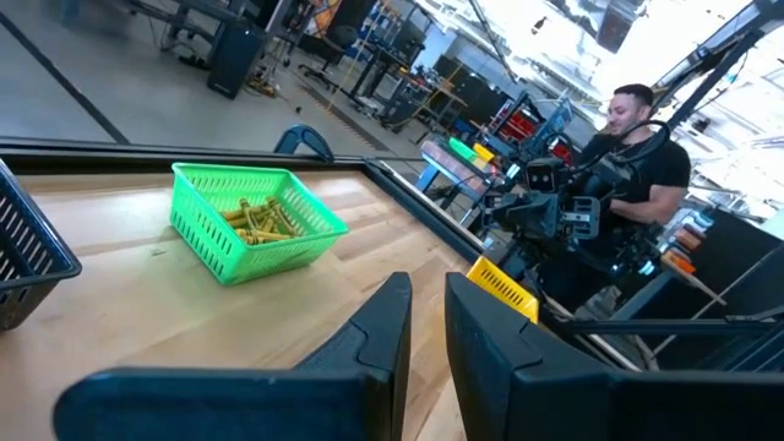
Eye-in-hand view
From the image, the width of the green bin at [211, 185] is estimated at 6.6 in.
From the lens, the green bin at [211, 185] is about 15.0 in away.
